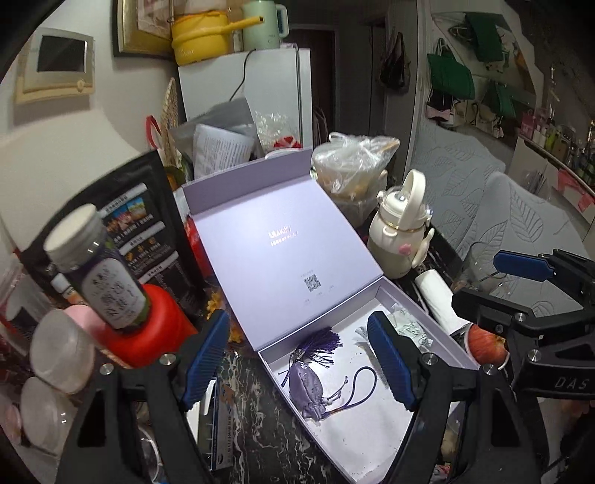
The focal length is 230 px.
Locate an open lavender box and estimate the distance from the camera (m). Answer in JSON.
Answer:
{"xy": [357, 439], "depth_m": 0.211}

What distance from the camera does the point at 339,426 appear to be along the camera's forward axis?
0.748ft

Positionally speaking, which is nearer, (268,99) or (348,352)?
(348,352)

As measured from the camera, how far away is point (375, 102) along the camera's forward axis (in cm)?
229.8

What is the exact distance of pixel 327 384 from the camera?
27.4 cm

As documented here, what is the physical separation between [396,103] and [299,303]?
7.496 ft

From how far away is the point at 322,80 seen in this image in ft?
9.35

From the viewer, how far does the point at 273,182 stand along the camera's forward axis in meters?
0.37

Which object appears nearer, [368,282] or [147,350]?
[147,350]

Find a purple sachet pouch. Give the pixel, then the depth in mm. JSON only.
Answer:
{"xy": [307, 387], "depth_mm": 224}

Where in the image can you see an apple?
(483, 343)

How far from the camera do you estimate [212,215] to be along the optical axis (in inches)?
13.01

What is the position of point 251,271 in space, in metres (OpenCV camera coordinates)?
(-0.061, 0.026, 0.304)

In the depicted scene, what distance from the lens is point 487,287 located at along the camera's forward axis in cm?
27.2

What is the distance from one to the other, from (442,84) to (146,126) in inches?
73.14

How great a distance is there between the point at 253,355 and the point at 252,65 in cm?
90.5

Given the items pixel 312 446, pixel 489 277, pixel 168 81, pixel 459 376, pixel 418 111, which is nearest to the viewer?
pixel 459 376

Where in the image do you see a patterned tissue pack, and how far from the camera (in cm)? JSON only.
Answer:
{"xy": [405, 328], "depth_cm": 28.7}

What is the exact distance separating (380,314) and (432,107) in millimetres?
1969

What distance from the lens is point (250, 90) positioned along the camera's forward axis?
0.69m

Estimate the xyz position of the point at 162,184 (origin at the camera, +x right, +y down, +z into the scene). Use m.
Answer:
(-0.165, -0.084, 0.238)
